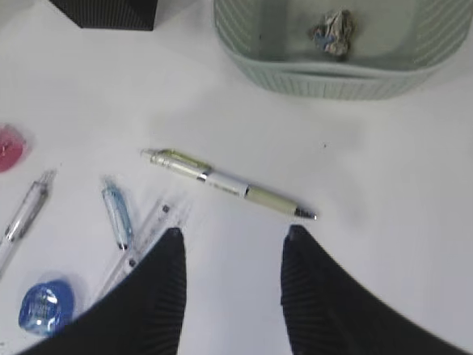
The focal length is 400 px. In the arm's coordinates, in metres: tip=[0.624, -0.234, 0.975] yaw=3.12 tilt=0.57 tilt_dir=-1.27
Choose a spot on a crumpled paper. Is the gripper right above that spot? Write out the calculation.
Crumpled paper: at (334, 32)
Spot straight below the gripper: (273, 212)
Gap right in the image ≈ 0.049 m
Gap up in the image ≈ 0.138 m
Image right, in the arm's axes = (cos(yaw), sin(yaw)) = (cos(3.12), sin(3.12)) = (-1.000, 0.022)
Image up, in the arm's axes = (-sin(yaw), cos(yaw)) = (-0.022, -1.000)
Move = gap right × image right + gap up × image up = 0.049 × (-1.000, 0.022) + 0.138 × (-0.022, -1.000) = (-0.052, -0.137) m
Goal = tip + move = (0.624, -0.234) + (-0.052, -0.137) = (0.572, -0.371) m
Distance to move = √((-0.052)² + (-0.137)²) = 0.147 m
Lined up (within 0.02 m)? 0.147 ≥ 0.02, so no
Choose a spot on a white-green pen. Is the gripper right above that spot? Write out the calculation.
White-green pen: at (229, 184)
Spot straight below the gripper: (273, 212)
Gap right in the image ≈ -0.033 m
Gap up in the image ≈ 0.021 m
Image right, in the arm's axes = (cos(yaw), sin(yaw)) = (cos(3.12), sin(3.12)) = (-1.000, 0.022)
Image up, in the arm's axes = (-sin(yaw), cos(yaw)) = (-0.022, -1.000)
Move = gap right × image right + gap up × image up = -0.033 × (-1.000, 0.022) + 0.021 × (-0.022, -1.000) = (0.033, -0.022) m
Goal = tip + move = (0.624, -0.234) + (0.033, -0.022) = (0.657, -0.256) m
Distance to move = √(0.033² + (-0.022)²) = 0.040 m
Lined up (within 0.02 m)? 0.040 ≥ 0.02, so no
